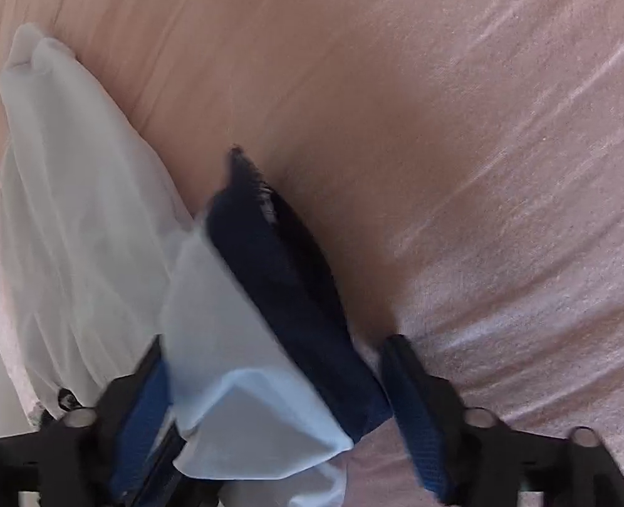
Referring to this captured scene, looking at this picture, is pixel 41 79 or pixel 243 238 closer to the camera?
pixel 243 238

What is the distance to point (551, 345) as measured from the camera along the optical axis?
0.08m

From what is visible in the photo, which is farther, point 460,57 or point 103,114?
point 103,114

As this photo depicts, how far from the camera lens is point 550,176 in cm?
7.2

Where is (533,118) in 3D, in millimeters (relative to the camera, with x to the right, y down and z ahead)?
(49, -29, 71)

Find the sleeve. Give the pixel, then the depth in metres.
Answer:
[234,368], 0.090 metres

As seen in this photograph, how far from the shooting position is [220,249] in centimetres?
9.3

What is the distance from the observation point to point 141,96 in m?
0.15

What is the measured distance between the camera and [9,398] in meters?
1.49

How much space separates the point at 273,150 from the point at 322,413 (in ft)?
0.25

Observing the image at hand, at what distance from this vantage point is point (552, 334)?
7.7 centimetres

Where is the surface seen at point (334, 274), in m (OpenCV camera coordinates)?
(0.006, 0.006, 0.112)

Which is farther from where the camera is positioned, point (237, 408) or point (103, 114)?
point (103, 114)

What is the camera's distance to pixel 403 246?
0.10m

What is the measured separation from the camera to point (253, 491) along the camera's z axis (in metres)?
0.12

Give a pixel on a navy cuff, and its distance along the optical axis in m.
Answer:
(284, 268), 0.094 m

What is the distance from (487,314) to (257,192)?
66 millimetres

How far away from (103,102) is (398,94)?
0.447 feet

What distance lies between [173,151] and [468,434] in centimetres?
14.1
